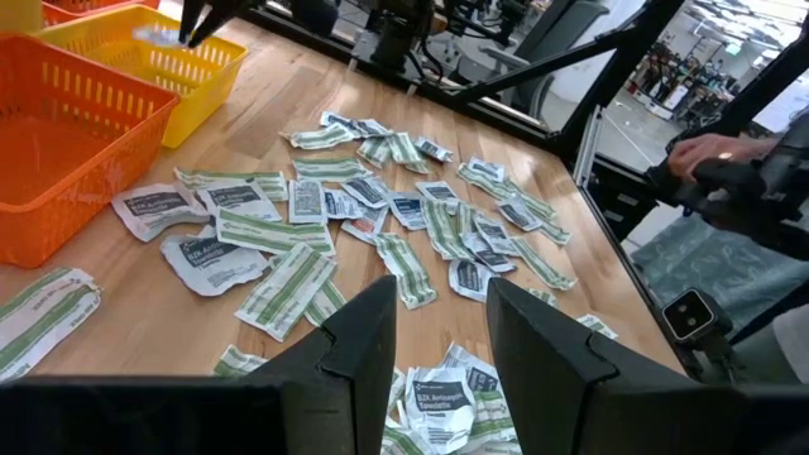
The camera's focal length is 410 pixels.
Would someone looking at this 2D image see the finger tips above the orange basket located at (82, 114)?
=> no
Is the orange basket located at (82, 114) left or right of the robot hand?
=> left
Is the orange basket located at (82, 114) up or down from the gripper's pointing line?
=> up
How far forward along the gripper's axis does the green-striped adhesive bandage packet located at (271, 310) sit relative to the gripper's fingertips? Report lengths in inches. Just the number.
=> 5.4
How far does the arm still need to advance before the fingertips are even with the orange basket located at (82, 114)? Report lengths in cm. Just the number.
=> 22.4
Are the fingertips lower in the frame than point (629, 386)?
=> no
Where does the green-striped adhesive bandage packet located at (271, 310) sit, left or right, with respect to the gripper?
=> left
